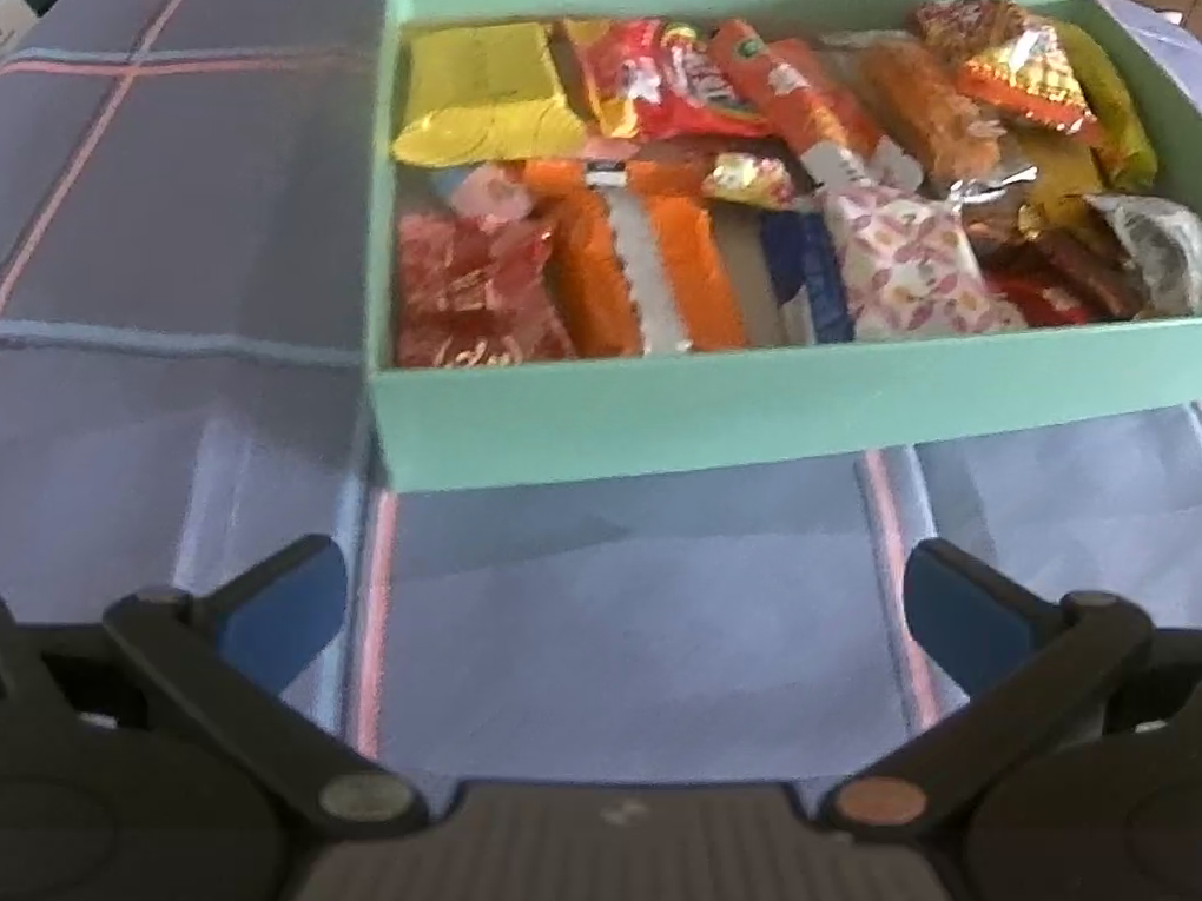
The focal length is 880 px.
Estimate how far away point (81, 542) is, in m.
0.22
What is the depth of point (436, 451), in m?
0.23
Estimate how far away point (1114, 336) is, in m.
0.25
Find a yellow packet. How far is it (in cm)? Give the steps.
Position in the image: (483, 88)
Endpoints: (406, 100), (562, 86)
Size in the image = √((562 - 406)² + (100 - 86)²) = 157 px
Real size ≈ 5.9 cm
Depth = focal length · real size / size in the image = 880 · 5.9 / 157 = 33.1 cm
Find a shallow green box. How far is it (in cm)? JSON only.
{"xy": [457, 429], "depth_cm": 22.7}
